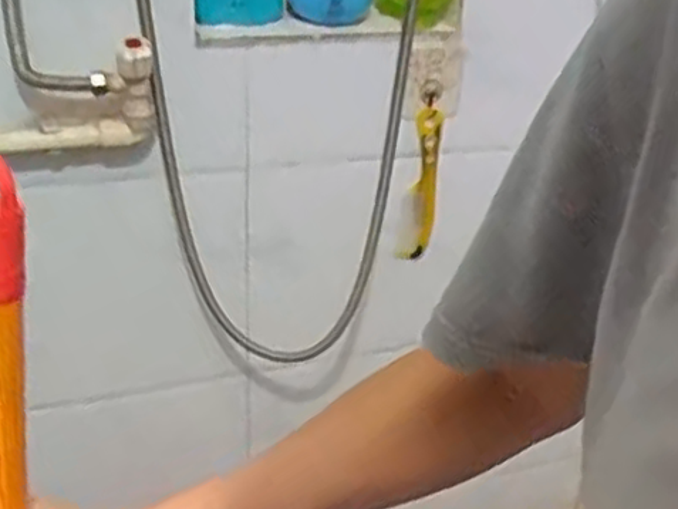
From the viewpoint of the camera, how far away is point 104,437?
106.9 centimetres

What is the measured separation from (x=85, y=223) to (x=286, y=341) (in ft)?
1.032

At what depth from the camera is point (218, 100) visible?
921 millimetres

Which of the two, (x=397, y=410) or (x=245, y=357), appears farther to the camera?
(x=245, y=357)

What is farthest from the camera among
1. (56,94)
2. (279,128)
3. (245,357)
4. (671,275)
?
(245,357)

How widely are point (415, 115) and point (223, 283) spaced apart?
311mm

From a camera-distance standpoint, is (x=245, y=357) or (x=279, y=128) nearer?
(x=279, y=128)

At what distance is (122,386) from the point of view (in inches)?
41.94

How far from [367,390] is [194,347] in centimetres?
68.0

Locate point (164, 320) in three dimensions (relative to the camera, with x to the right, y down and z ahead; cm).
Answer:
(-21.4, 8.1, 105.7)

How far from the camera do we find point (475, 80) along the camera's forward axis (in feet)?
3.220

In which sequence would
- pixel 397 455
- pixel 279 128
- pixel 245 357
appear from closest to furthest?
pixel 397 455 < pixel 279 128 < pixel 245 357

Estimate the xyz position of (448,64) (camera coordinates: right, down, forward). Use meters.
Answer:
(0.130, -0.224, 0.991)

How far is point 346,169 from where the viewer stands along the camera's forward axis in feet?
3.487

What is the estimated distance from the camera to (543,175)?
1.033 feet

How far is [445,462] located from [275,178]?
62.9 cm

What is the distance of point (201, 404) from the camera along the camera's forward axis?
3.636 feet

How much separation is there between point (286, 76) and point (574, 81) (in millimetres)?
680

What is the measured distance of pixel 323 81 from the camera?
3.219ft

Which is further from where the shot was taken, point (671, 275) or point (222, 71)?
point (222, 71)

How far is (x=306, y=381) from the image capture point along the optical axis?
1165 mm

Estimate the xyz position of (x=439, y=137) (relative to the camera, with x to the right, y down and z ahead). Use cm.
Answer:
(12.4, -14.4, 103.2)

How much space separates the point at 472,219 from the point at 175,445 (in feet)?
1.579
